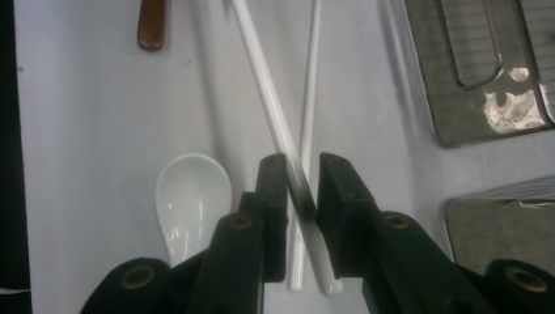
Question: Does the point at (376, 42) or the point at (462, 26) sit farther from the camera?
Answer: The point at (376, 42).

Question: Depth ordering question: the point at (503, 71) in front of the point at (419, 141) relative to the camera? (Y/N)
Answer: Y.

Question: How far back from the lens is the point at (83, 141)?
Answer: 6.7in.

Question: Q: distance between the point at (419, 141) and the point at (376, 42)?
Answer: 3.1in.

